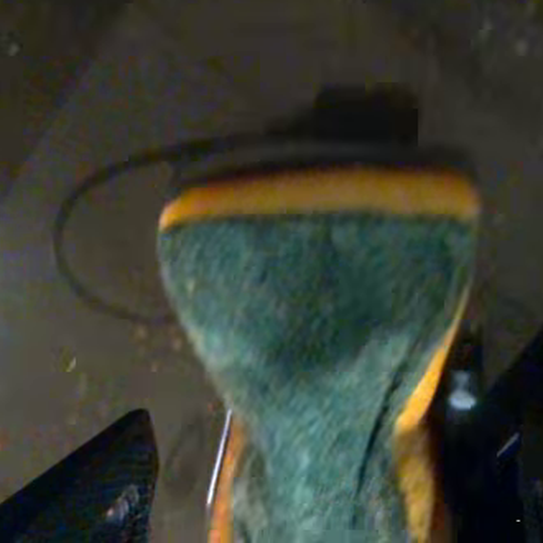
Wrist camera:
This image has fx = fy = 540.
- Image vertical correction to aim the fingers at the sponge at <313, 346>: Up
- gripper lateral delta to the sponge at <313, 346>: 0.3 cm to the left
